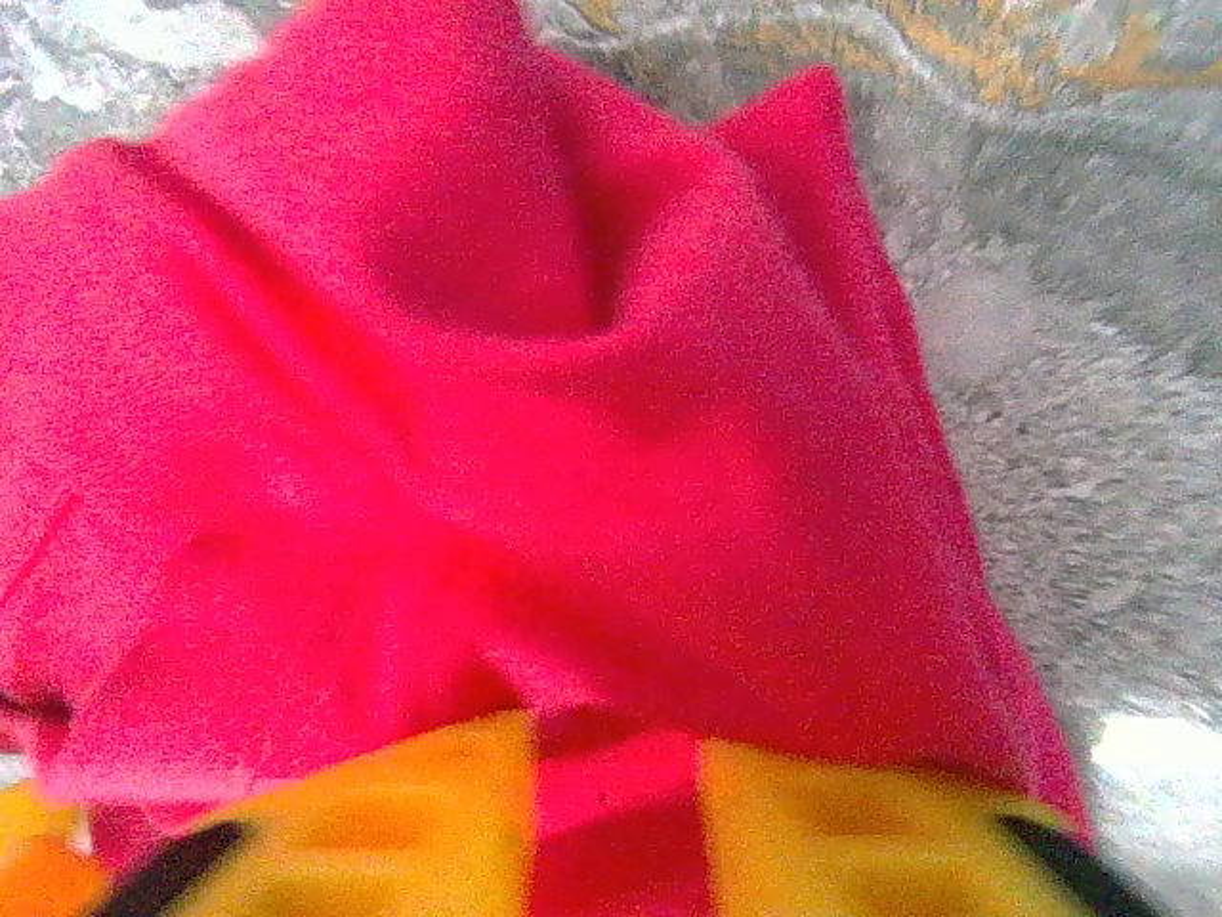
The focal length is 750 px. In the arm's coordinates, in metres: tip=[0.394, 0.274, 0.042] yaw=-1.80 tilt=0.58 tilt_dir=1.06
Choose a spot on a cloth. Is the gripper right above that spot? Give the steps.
Cloth: at (447, 386)
Where the gripper would land: (638, 724)
Offset right in the picture: about -0.026 m
Offset up in the picture: about 0.042 m
Picture right, in the arm's axes = (cos(yaw), sin(yaw)) = (cos(-1.80), sin(-1.80)) = (-0.227, -0.974)
Picture up, in the arm's axes = (-sin(yaw), cos(yaw)) = (0.974, -0.227)
Move = offset right * picture right + offset up * picture up = -0.026 * (-0.227, -0.974) + 0.042 * (0.974, -0.227) = (0.047, 0.016) m
Goal = tip + move = (0.394, 0.274) + (0.047, 0.016) = (0.441, 0.290) m
Distance to move = sqrt(0.047^2 + 0.016^2) = 0.050 m
Lined up (within 0.02 m)? 0.050 >= 0.02, so no
